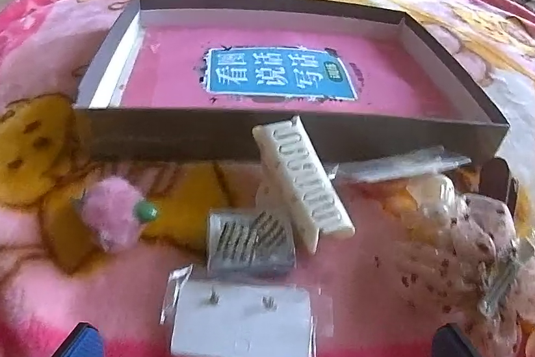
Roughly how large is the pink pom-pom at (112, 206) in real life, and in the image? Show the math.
Real size ≈ 3.6 cm
Opposite edges: (95, 183), (137, 241)
Size in the image = √((137 − 95)² + (241 − 183)²) = 72 px
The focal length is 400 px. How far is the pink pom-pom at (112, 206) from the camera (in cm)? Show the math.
Depth = focal length × real size ÷ size in the image = 400 × 3.6 ÷ 72 = 20.0 cm
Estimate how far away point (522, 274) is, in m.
0.175
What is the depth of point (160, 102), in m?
0.286
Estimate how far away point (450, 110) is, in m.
0.322
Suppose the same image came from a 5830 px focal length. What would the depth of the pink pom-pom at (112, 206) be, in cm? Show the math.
Depth = focal length × real size ÷ size in the image = 5830 × 3.6 ÷ 72 = 291.5 cm
